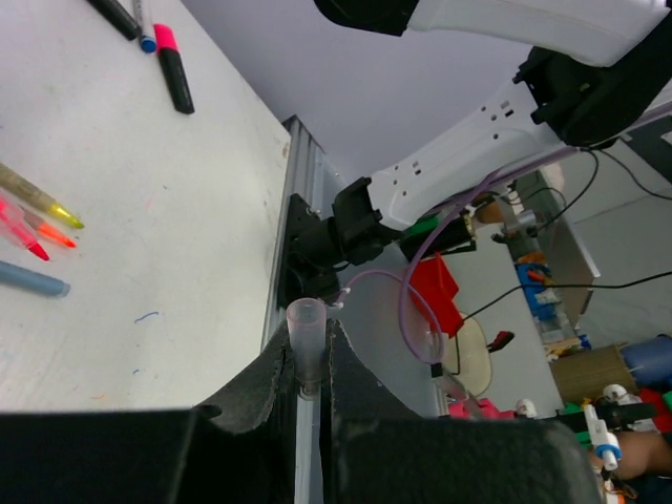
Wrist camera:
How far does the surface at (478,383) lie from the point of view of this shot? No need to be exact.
I'd say 137 cm.
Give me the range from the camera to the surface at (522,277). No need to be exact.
Maybe 276 cm.
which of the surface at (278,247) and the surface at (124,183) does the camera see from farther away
The surface at (278,247) is more distant.
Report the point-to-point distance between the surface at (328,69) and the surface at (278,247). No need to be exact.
33 cm
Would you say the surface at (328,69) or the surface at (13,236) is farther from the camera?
That would be the surface at (328,69).
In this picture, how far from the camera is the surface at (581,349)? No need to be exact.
That's 241 cm.
